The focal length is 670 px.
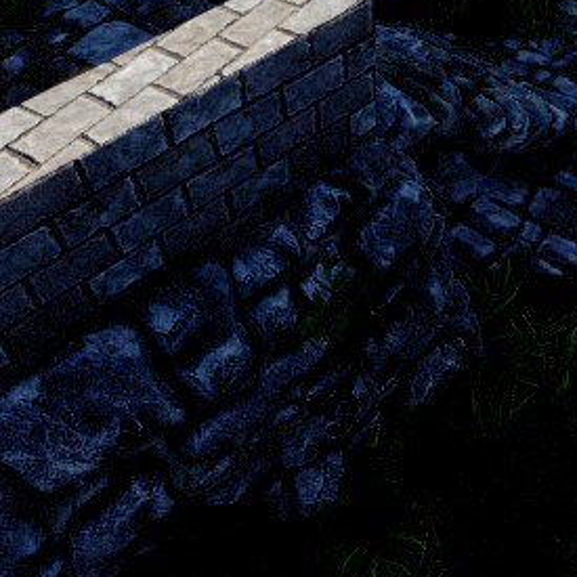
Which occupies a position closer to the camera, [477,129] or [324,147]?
[324,147]

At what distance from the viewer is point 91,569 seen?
3051mm

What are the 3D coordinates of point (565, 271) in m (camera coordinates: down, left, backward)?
(-0.15, -2.04, -4.91)

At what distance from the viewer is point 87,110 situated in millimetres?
2428

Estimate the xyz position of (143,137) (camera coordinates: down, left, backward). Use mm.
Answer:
(-564, 526, -2410)

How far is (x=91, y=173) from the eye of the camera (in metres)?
2.36

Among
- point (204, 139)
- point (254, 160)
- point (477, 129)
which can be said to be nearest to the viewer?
point (204, 139)

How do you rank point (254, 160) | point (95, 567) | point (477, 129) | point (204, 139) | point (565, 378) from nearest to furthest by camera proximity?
1. point (204, 139)
2. point (254, 160)
3. point (95, 567)
4. point (565, 378)
5. point (477, 129)

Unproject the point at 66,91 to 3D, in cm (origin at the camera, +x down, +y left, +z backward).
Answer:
(-77, 85, -251)

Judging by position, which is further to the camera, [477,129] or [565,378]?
[477,129]

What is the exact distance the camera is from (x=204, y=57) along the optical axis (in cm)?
255

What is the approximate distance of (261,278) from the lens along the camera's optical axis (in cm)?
301

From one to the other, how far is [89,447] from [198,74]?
1543mm

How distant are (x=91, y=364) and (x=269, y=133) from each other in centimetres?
120

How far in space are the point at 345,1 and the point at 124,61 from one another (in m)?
0.95

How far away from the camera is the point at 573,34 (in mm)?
6503

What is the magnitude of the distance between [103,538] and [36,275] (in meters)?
1.20

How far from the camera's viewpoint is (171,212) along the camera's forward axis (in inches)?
108

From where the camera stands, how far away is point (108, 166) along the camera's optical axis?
2.39 metres

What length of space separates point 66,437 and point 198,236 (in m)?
0.96

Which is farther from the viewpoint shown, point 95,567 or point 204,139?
point 95,567

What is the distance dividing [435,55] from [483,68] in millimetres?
756

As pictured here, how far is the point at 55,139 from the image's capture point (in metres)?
2.35
